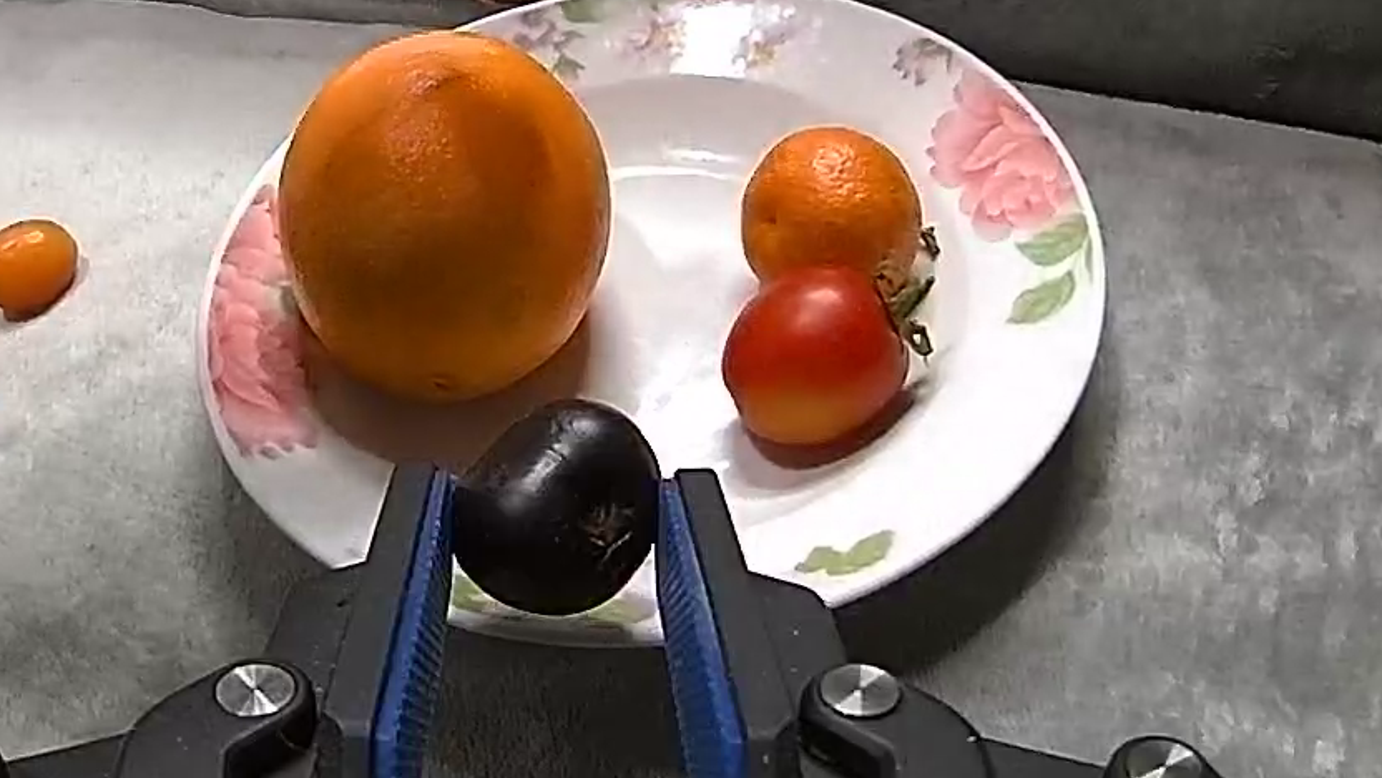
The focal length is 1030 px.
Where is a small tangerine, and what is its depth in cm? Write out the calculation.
Position in the image: (831, 201)
Edges: (743, 196), (921, 219)
Span in the image = √((921 - 743)² + (219 - 196)²) = 179 px
Real span ≈ 3.5 cm
Distance from the camera = focal length × real span / span in the image = 1030 × 3.5 / 179 = 20.1 cm
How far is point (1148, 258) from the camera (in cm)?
20.4
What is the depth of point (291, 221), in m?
0.183
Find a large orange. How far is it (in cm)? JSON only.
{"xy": [445, 215], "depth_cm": 16.9}
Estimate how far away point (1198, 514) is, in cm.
15.6
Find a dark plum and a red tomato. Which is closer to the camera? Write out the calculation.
Dark plum: at (557, 506), depth ≈ 11.4 cm
Red tomato: at (814, 356), depth ≈ 16.8 cm
Depths: 11.4 < 16.8
Answer: dark plum
